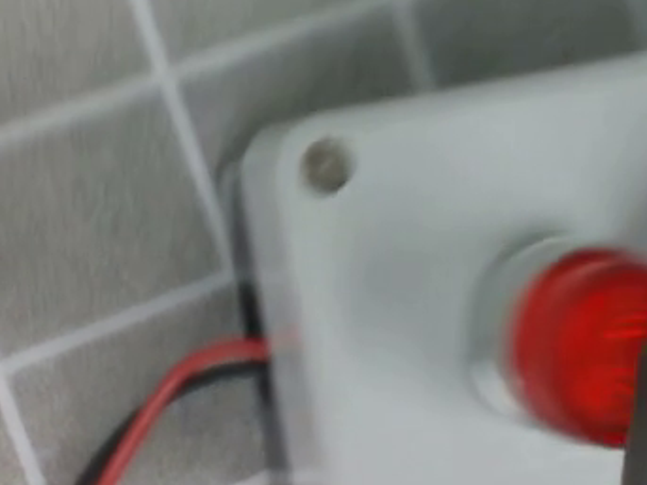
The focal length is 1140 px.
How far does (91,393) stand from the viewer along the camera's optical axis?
20.9cm

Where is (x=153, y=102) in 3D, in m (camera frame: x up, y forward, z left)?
(0.025, 0.206, 0.031)

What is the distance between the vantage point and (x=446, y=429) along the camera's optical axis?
15.6 centimetres

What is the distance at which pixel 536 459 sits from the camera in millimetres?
159

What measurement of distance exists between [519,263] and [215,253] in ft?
0.24

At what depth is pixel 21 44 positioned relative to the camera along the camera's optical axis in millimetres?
201

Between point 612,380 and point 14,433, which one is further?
point 14,433

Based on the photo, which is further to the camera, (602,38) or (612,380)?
(602,38)

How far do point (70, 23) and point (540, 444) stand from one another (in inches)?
4.31

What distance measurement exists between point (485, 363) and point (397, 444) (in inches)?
0.63

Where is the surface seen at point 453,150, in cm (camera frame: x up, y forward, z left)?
(1.2, 15.2, -1.7)

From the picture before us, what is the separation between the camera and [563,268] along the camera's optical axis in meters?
0.14

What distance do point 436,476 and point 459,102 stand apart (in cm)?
5.0

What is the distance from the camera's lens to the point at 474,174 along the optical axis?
6.01 inches

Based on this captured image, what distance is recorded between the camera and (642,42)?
0.22m

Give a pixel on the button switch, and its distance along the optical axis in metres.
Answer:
(583, 344), 0.140 metres

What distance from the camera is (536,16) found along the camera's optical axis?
0.718 ft
